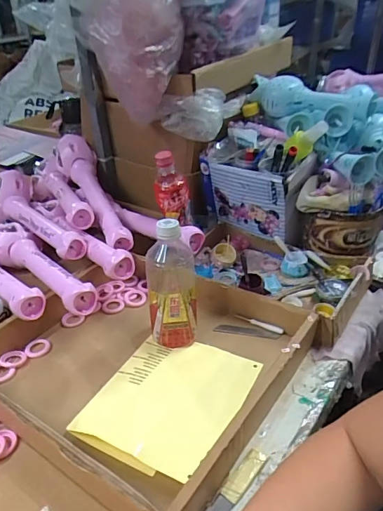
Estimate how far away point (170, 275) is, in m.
0.548
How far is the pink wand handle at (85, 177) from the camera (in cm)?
81.8
